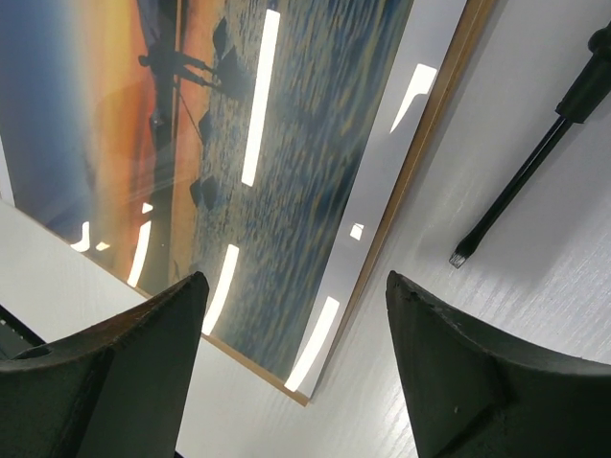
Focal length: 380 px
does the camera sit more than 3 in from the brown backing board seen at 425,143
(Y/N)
Y
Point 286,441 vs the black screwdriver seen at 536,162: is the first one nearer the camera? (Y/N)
N
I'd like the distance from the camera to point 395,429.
Approximately 21.5 cm.
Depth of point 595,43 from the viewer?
11.0 cm, roughly.
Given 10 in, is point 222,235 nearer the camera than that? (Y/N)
Y
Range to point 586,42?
11.6 cm.
